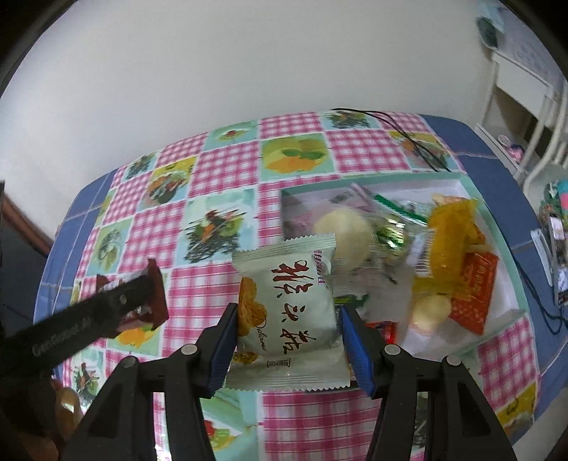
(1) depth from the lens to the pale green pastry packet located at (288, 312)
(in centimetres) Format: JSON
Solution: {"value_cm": 10.7}
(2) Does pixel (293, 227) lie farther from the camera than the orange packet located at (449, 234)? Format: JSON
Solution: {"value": true}
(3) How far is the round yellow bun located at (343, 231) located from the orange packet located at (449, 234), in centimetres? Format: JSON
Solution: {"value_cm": 10.6}
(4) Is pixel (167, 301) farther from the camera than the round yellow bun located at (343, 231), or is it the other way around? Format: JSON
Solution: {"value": "pixel (167, 301)"}
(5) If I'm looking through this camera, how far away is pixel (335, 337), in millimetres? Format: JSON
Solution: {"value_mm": 107}
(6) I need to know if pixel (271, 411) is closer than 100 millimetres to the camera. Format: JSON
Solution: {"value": false}
